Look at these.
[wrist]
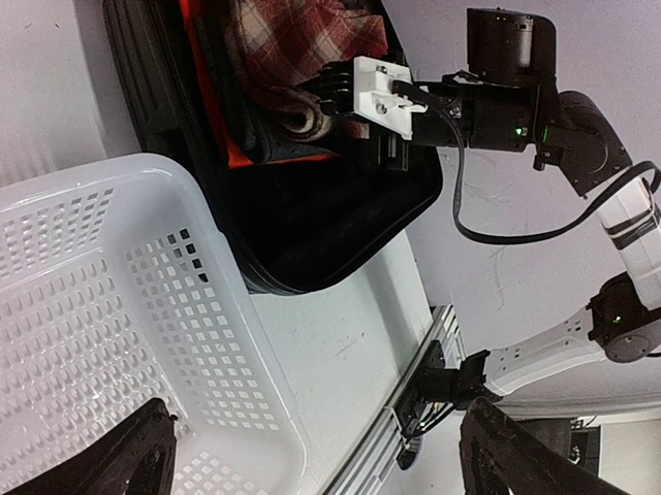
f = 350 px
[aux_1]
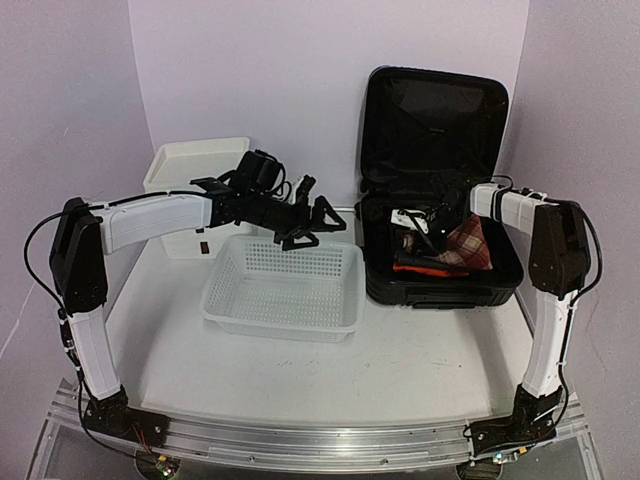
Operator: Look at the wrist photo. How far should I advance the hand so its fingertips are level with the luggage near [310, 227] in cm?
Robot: 26.5 cm
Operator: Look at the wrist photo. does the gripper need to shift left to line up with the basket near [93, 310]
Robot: yes
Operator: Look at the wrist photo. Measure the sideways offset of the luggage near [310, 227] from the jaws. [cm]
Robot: 1.0 cm left
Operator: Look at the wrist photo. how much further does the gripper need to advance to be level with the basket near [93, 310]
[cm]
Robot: 12.5 cm
